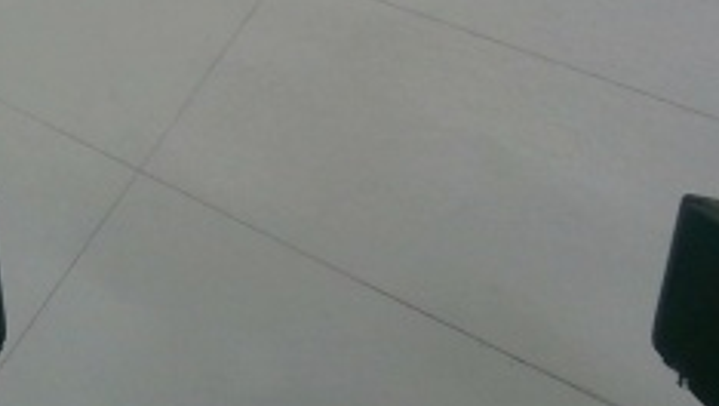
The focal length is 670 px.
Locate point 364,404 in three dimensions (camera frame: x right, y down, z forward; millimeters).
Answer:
(1, 52, 176)

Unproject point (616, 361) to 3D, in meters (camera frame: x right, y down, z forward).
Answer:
(0.064, 0.040, 0.182)

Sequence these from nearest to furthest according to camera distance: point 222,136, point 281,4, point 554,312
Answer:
point 554,312
point 222,136
point 281,4

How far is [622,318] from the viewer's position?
0.186 meters

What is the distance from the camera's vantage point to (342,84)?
216 millimetres

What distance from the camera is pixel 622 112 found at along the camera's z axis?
21.3cm

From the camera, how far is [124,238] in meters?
0.193

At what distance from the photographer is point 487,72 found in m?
0.219

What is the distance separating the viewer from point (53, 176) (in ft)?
0.660

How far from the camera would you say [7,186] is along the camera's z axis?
0.200 metres

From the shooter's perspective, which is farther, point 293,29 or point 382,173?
point 293,29

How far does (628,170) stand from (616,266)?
0.030 meters

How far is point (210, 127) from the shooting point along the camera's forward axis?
0.209 m

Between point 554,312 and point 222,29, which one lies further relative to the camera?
point 222,29

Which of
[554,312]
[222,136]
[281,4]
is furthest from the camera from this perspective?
[281,4]

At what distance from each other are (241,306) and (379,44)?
98 millimetres

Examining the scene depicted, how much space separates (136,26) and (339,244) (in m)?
0.109

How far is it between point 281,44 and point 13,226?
0.105 metres

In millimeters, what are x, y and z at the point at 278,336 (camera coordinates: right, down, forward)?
(-23, 36, 182)

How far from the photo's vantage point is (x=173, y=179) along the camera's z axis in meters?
0.202

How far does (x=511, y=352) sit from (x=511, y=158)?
2.26 inches

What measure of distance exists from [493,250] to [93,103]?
0.135m

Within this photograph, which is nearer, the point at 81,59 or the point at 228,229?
the point at 228,229
